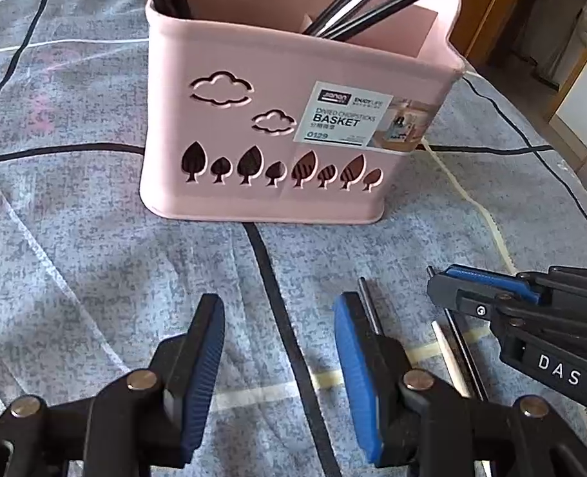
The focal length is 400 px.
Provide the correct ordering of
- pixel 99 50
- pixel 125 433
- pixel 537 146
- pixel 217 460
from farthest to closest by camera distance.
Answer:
pixel 537 146
pixel 99 50
pixel 217 460
pixel 125 433

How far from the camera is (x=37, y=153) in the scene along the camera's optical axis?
196 millimetres

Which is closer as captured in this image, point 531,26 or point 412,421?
point 412,421

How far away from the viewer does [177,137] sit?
16.8 cm

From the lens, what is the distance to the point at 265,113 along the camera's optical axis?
16.7cm

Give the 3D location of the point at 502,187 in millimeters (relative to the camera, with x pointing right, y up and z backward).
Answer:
(180, 40, -305)

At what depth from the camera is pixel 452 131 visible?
33.6cm

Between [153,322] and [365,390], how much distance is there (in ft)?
0.363

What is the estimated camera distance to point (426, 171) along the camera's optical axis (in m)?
0.285

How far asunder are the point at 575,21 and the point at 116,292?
433.8 cm

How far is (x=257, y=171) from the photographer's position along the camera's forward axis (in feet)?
0.643

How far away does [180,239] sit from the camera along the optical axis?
19.3cm

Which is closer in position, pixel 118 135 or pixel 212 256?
pixel 212 256

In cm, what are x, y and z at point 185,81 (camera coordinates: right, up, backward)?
(-4.3, 6.2, -14.4)

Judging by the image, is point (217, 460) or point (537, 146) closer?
point (217, 460)

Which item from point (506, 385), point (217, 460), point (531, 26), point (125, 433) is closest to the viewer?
point (125, 433)

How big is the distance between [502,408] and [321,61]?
135mm

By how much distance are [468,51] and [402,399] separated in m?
1.942

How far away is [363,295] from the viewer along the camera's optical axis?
20.3cm

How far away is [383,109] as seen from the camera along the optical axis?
6.82 inches

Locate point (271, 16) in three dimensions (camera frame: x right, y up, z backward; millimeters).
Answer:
(-10, 104, -166)

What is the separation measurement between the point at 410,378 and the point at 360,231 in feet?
0.498

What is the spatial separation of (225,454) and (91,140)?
18.8 cm
